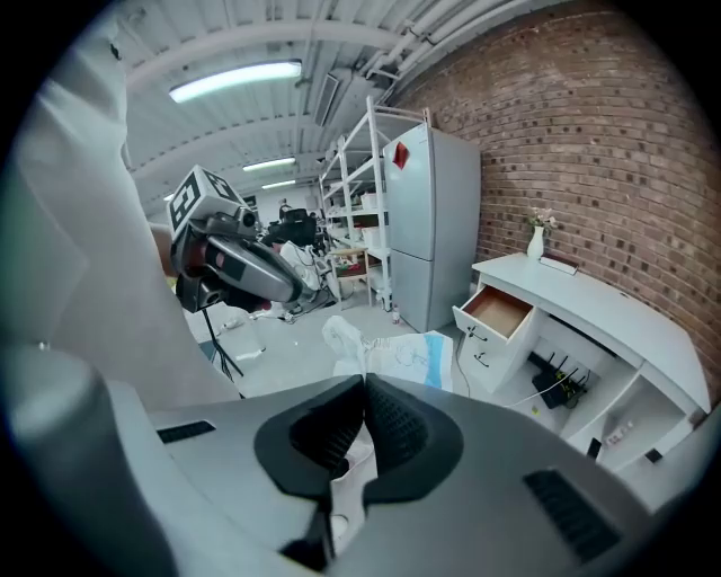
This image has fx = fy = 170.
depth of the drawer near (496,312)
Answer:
2.8 ft.
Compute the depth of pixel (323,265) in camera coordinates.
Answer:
7.0 ft.
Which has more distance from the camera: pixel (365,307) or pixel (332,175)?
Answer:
Pixel (332,175).
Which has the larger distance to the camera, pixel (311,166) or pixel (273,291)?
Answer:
Pixel (311,166).
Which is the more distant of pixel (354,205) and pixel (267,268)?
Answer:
Pixel (354,205).
